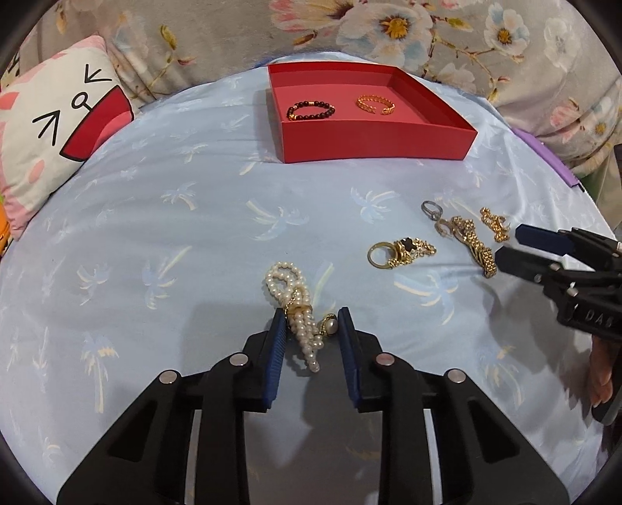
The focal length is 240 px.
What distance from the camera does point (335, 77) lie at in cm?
34.5

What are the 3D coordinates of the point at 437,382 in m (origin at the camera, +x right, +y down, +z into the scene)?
(0.044, 0.046, 0.066)

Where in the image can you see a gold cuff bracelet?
(375,104)

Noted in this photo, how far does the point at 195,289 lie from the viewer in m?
0.138

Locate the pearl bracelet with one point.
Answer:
(296, 311)

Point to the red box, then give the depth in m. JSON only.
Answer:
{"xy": [373, 140], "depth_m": 0.218}

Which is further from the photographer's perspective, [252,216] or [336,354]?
[252,216]

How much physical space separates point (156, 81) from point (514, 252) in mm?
669

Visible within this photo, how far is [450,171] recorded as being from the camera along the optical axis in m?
0.237

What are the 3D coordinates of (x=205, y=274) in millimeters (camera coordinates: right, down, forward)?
(-69, 15, 145)

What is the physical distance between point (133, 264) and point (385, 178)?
0.233 m

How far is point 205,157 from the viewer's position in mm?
235

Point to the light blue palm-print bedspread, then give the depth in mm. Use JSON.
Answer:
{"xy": [156, 233], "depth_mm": 165}

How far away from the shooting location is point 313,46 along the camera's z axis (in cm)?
36.7

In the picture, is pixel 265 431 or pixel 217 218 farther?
pixel 217 218

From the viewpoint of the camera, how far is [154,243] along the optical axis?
0.159 meters

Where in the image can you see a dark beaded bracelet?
(310,110)

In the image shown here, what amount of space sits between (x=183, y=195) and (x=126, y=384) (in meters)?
0.165

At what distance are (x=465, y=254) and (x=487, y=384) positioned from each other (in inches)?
4.00

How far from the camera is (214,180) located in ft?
0.682

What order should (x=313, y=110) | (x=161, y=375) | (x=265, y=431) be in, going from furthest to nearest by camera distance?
1. (x=313, y=110)
2. (x=265, y=431)
3. (x=161, y=375)

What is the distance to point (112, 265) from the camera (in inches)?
5.65
